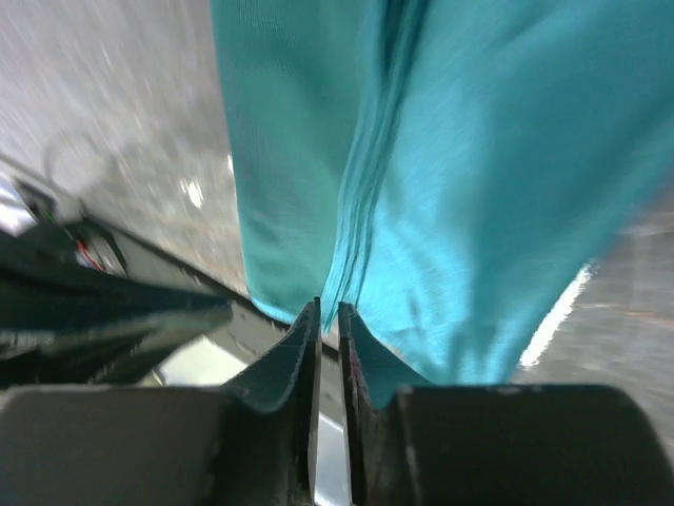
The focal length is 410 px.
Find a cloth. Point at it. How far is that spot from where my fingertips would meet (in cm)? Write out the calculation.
Where the fingertips would meet: pixel (329, 311), depth ≈ 14.9 cm
Cloth: pixel (438, 155), depth ≈ 14.5 cm
Ahead = object depth - fingertip depth = 14.5 - 14.9 = -0.4 cm
Right of the fingertips ≈ 3.8 cm
Down from the fingertips ≈ -5.5 cm
Distance = √(ahead² + right² + down²) = √((-0.4)² + 3.8² + (-5.5)²) = 6.7 cm
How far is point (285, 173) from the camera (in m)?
0.194
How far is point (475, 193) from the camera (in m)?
0.144
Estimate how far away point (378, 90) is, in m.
0.141
